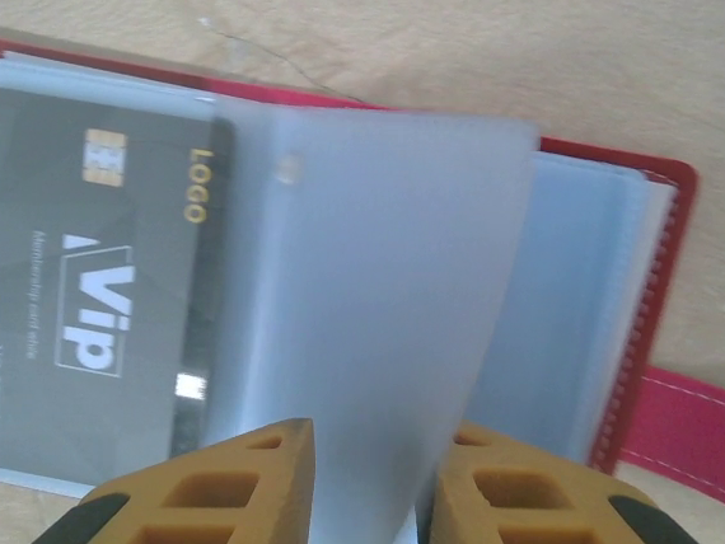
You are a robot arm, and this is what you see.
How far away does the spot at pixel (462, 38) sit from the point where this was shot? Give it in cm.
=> I'd estimate 10.0 centimeters.
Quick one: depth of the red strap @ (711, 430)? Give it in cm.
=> The camera is 10.2 centimeters from the red strap @ (711, 430).
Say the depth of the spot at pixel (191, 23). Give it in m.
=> Around 0.107 meters.
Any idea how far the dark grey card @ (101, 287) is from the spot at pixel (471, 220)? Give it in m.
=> Looks like 0.081 meters.
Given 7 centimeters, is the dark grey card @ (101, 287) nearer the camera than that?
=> No.
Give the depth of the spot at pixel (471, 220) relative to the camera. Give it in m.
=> 0.099 meters or so.
